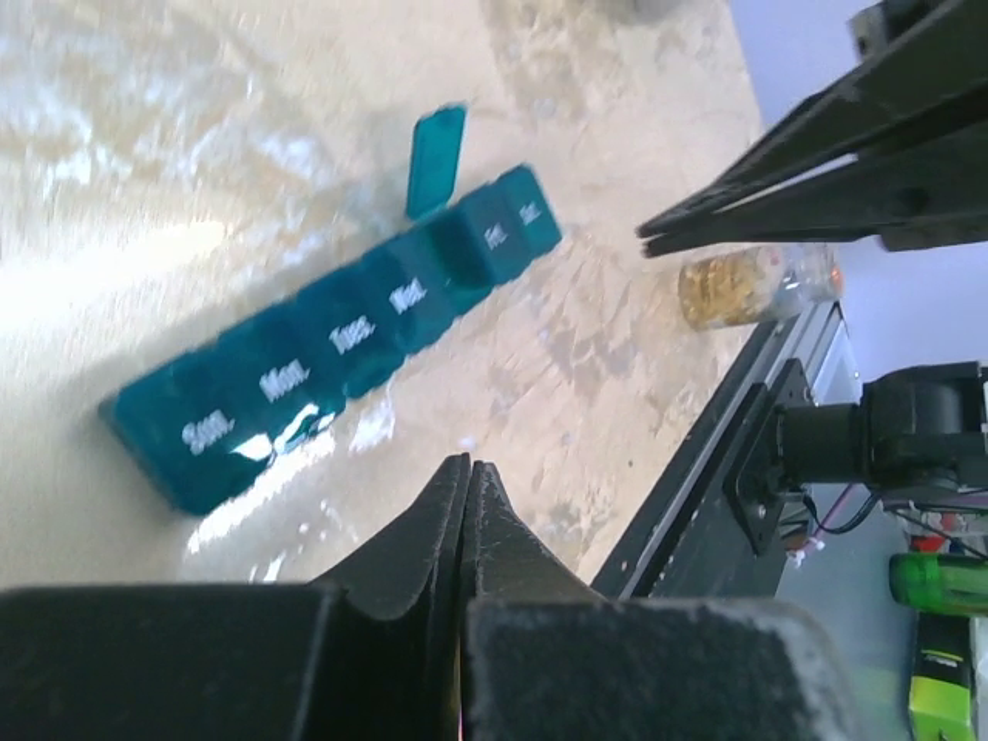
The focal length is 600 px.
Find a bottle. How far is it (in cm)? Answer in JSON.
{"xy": [766, 281], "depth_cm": 38.2}
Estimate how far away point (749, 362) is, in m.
0.51
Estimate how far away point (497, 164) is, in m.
0.29
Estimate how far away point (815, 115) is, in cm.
15.8
